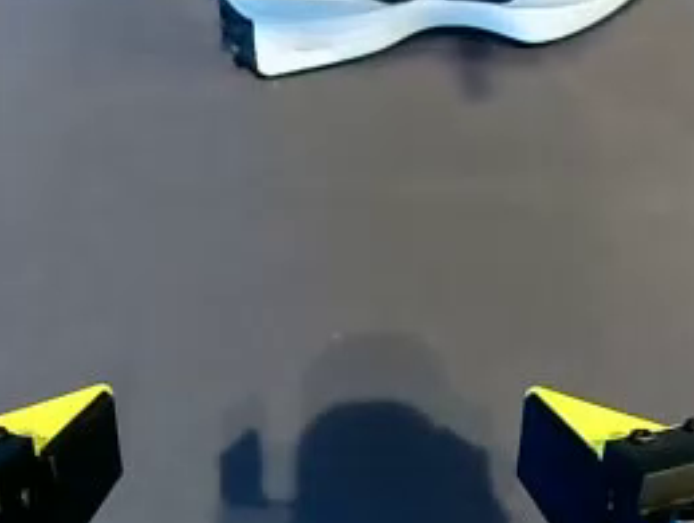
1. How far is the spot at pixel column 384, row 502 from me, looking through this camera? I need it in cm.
approximately 25.4 centimetres
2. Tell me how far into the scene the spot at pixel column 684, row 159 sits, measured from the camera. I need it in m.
approximately 0.278 metres
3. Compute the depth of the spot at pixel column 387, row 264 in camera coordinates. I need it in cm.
approximately 27.8 centimetres
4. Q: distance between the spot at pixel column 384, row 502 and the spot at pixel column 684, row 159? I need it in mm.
approximately 245 millimetres
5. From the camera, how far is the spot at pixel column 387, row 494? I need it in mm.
approximately 254 millimetres
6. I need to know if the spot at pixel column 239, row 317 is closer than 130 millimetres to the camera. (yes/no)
no
